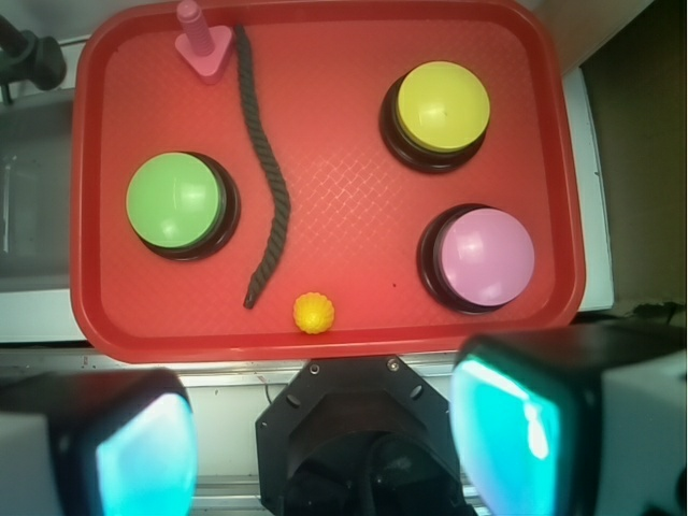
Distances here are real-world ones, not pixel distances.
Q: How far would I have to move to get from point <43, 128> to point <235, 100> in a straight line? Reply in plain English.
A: approx 183 millimetres
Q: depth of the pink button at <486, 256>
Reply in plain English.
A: Around 251 millimetres.
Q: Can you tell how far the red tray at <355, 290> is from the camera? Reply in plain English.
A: It's about 287 millimetres away.
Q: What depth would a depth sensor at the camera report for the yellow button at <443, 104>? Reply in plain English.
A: It's 263 millimetres away.
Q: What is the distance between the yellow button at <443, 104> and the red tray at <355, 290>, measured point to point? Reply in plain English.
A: I get 158 millimetres.
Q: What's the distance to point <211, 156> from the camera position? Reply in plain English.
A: 293 millimetres, roughly.
